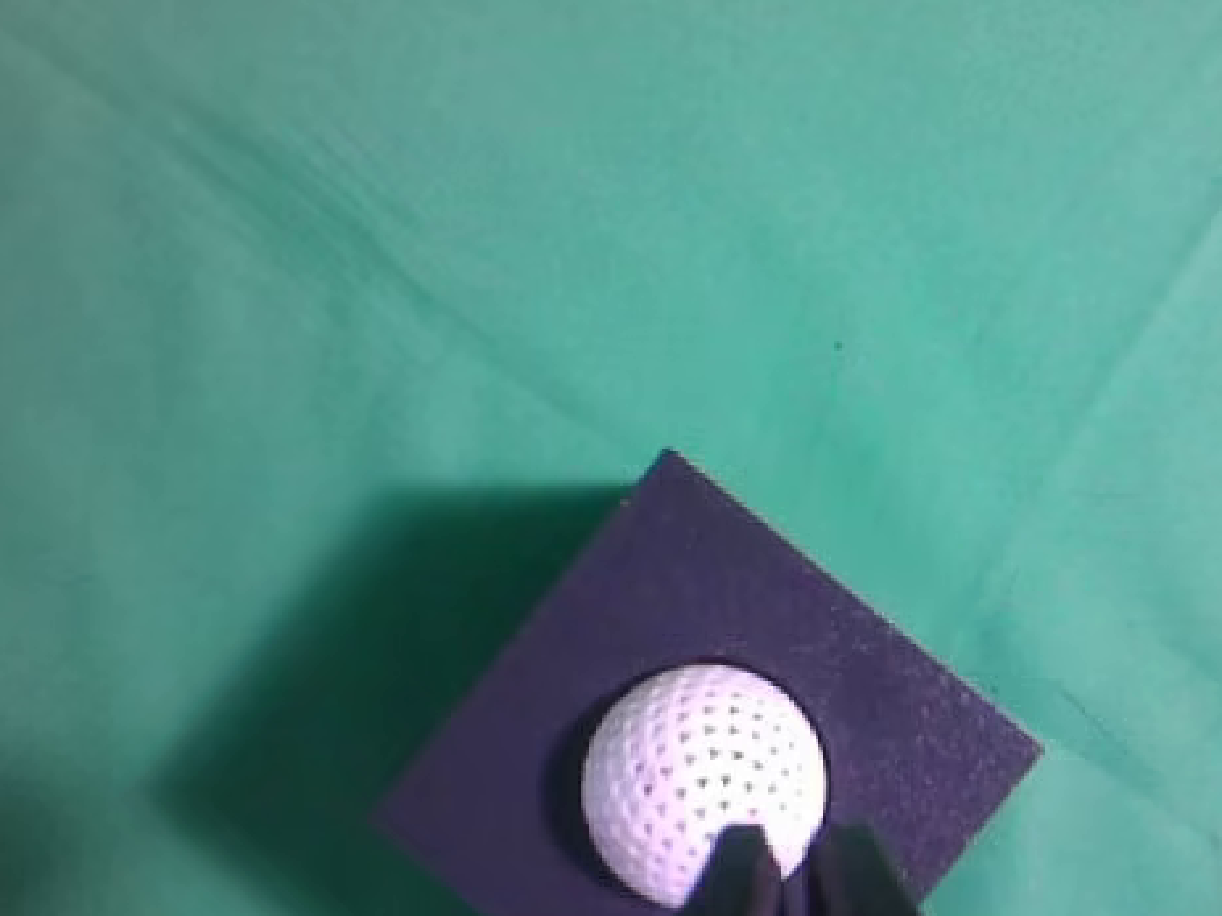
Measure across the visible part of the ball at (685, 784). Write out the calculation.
Physical size ≈ 4.1 cm
Edge pixels: (583, 817), (819, 742)
Size in pixels = √((819 − 583)² + (817 − 742)²) = 248 px
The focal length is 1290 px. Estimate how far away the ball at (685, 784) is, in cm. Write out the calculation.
Depth = focal length × physical size ÷ size in pixels = 1290 × 4.1 ÷ 248 = 21.3 cm
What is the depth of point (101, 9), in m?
0.33
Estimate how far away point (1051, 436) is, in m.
0.31
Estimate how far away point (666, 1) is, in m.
0.32
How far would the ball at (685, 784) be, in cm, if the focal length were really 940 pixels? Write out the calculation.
Depth = focal length × physical size ÷ size in pixels = 940 × 4.1 ÷ 248 = 15.5 cm
